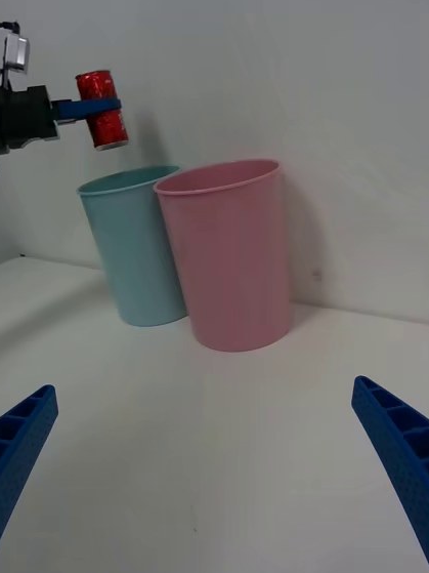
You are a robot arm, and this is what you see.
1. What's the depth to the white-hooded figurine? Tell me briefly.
This photo doesn't show any white-hooded figurine.
